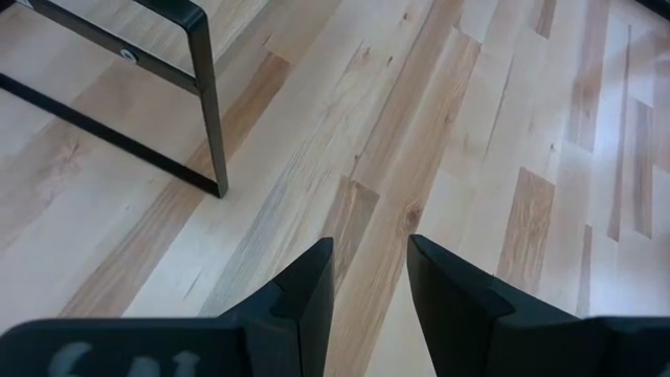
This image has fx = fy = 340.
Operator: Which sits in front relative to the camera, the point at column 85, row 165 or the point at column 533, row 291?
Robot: the point at column 85, row 165
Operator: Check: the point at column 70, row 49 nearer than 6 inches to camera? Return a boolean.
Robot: false
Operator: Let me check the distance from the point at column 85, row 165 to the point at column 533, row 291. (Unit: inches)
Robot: about 15.9 inches
